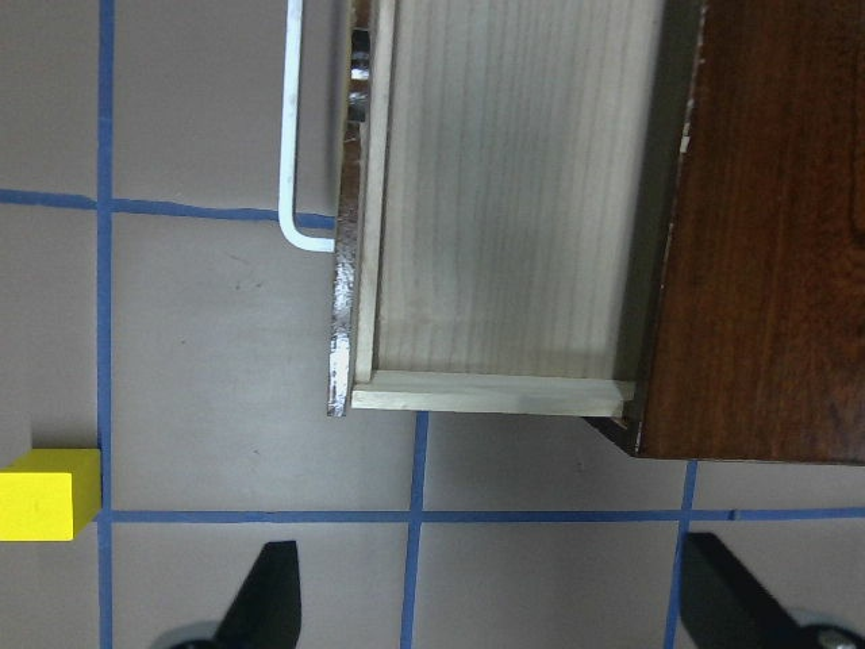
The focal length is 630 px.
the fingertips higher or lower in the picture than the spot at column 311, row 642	higher
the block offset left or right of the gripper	left: 28.1 cm
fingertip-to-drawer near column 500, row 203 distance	24.9 cm
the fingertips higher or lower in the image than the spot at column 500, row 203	lower
